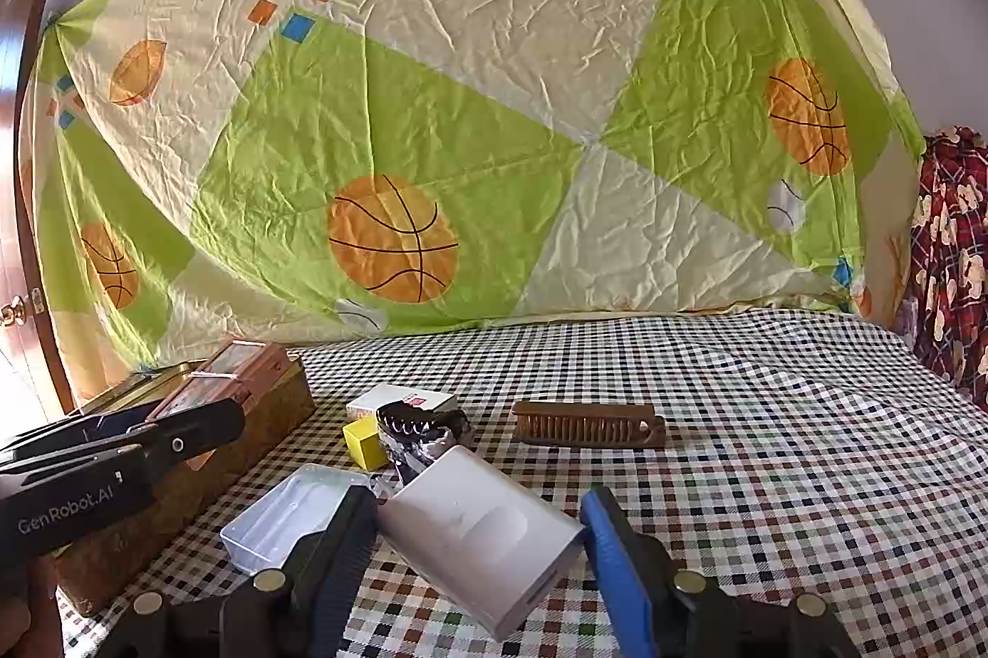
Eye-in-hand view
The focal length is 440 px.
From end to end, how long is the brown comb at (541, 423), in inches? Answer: 3.7 in
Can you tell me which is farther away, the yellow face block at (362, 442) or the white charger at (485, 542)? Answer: the yellow face block
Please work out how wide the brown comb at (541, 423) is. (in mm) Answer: 27 mm
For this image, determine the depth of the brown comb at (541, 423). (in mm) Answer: 273 mm
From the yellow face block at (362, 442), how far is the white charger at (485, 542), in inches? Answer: 7.1 in
